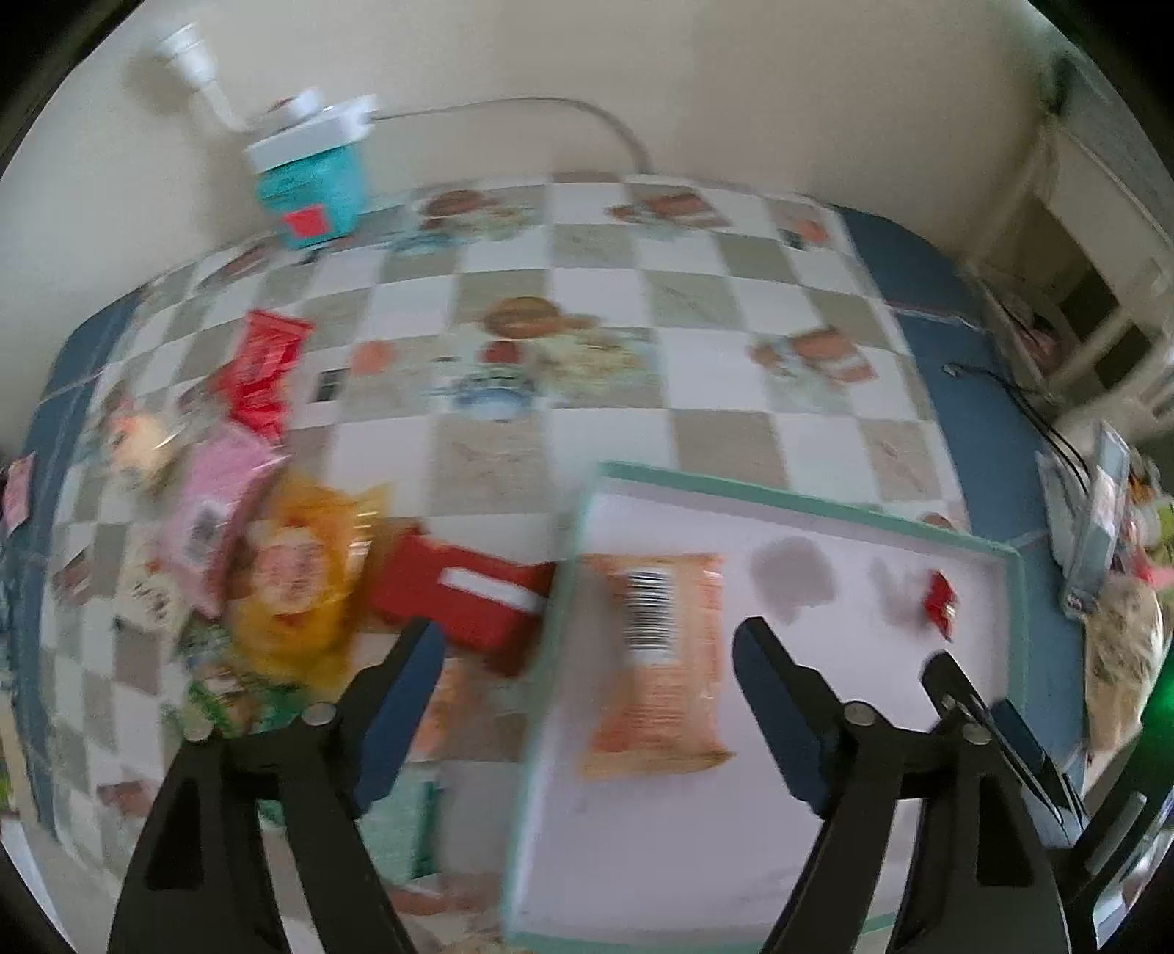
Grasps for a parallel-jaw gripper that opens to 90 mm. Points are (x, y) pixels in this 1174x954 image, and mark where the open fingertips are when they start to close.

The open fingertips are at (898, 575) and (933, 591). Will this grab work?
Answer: No

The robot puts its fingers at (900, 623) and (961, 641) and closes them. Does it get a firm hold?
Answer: Yes

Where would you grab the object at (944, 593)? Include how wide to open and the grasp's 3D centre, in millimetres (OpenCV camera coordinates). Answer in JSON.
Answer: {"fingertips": [[905, 600], [962, 616]], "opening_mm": 56, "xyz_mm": [210, 63, 205]}

